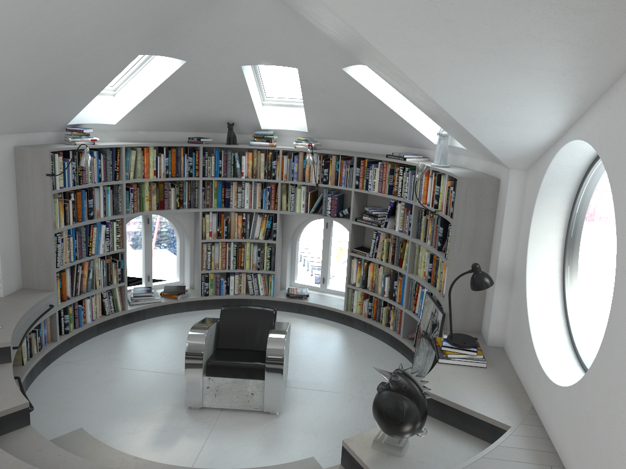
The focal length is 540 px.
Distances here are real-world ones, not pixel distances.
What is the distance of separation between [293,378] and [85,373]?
1.95 m

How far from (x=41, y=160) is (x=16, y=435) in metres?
2.46

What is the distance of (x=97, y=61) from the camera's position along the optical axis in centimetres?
435

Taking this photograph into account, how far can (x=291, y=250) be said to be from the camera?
717 centimetres

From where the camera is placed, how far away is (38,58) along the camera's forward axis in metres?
3.69

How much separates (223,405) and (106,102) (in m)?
3.37

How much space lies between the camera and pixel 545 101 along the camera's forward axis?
3.00 m

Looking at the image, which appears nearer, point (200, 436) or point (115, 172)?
point (200, 436)

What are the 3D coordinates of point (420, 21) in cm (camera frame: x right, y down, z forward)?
(47, -86, 236)

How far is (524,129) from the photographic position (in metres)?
3.41

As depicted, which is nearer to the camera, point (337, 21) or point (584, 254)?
point (337, 21)

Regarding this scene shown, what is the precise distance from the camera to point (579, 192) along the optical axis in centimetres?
379

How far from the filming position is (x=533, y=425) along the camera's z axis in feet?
11.1

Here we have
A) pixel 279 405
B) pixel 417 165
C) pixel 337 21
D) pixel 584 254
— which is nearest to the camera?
pixel 337 21

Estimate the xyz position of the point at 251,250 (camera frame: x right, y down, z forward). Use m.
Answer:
(-0.76, 0.40, 6.75)

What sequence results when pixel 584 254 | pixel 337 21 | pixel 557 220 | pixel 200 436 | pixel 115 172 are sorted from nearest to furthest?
pixel 337 21, pixel 557 220, pixel 200 436, pixel 115 172, pixel 584 254

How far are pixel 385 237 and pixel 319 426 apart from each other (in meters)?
2.31

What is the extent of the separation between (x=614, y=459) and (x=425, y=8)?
2160 millimetres

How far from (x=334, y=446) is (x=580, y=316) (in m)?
13.6

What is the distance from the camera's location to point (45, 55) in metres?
3.71

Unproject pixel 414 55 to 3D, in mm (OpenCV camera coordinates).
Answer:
(495, -799, 2652)

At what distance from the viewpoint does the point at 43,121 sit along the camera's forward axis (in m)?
5.03

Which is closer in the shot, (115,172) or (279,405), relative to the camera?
(279,405)
